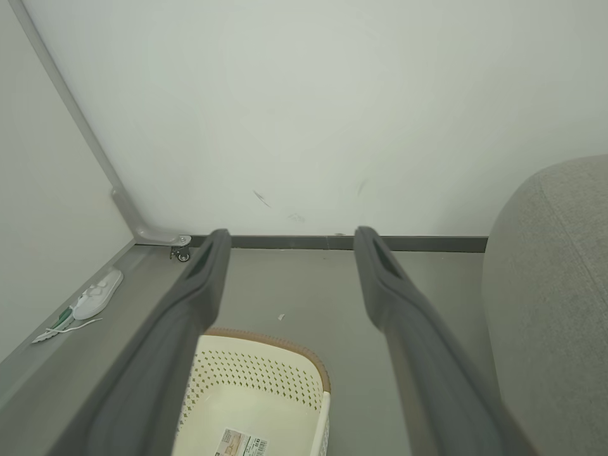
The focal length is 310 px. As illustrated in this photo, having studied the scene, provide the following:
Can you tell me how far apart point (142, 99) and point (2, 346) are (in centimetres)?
62.1

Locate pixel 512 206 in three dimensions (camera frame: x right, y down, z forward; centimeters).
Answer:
(26.1, -2.7, 41.9)

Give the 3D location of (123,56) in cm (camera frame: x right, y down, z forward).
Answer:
(-38.8, -37.0, 63.3)

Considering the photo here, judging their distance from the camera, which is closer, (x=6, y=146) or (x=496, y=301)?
(x=496, y=301)

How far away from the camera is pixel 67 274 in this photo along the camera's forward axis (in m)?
0.725

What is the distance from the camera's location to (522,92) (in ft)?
1.690

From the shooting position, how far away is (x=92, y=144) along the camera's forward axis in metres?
0.780

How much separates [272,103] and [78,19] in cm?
45.7

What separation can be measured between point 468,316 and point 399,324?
2.008 ft

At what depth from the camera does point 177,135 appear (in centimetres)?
72.4

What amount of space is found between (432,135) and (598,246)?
368mm

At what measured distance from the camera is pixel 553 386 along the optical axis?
255 mm

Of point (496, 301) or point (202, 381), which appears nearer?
point (496, 301)

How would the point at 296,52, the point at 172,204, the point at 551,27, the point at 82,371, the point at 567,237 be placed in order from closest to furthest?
the point at 567,237 < the point at 551,27 < the point at 296,52 < the point at 82,371 < the point at 172,204

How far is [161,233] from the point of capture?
911 millimetres

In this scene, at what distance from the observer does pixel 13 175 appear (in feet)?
2.002

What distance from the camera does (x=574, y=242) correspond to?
29.2 cm

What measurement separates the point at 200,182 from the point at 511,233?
66.4 cm

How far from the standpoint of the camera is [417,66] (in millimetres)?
526

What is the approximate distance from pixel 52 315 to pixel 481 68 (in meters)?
1.008

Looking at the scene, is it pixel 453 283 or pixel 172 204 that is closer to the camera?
pixel 453 283

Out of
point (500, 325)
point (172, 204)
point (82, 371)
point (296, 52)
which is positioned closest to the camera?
point (500, 325)

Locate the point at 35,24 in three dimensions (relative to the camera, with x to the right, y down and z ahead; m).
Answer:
(-0.605, -0.463, 0.629)
